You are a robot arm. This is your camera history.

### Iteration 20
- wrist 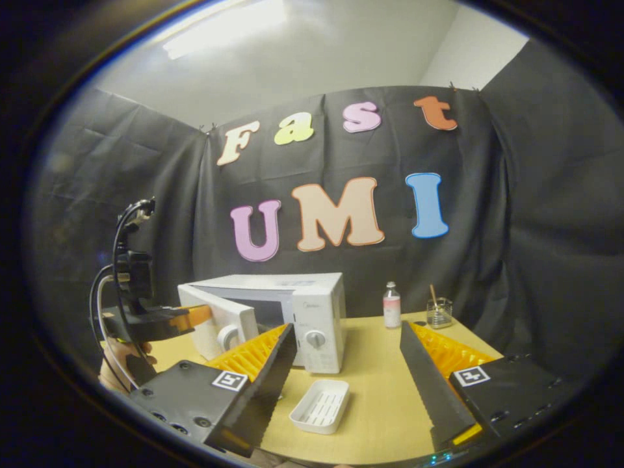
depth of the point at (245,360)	3.6 inches
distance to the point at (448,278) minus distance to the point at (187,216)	-15.8 inches
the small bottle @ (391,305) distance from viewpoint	25.7 inches
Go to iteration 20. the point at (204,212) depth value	43.9 inches

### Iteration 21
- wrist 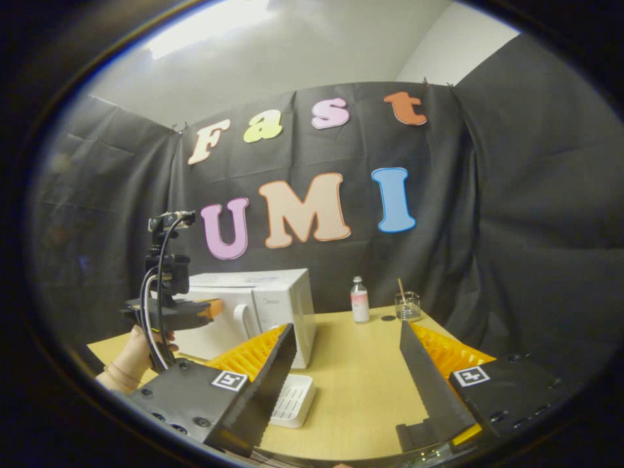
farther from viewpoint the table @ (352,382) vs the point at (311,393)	the table @ (352,382)
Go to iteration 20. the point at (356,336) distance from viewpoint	24.6 inches

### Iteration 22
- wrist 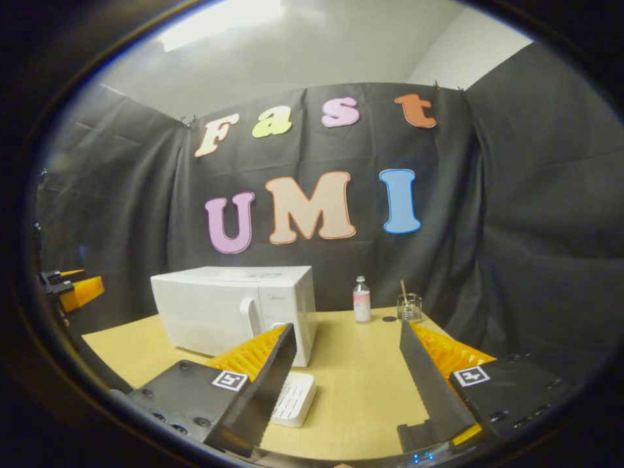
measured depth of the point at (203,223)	39.0 inches
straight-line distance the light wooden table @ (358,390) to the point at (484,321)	30.8 inches
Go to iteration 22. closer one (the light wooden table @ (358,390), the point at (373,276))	the light wooden table @ (358,390)
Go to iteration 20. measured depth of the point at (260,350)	4.2 inches
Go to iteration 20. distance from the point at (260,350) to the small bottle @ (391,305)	25.9 inches
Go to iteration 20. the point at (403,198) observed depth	31.0 inches
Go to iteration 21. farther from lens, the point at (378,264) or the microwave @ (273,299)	the point at (378,264)
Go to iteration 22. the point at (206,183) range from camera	39.5 inches
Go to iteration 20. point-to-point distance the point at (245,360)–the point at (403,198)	33.2 inches
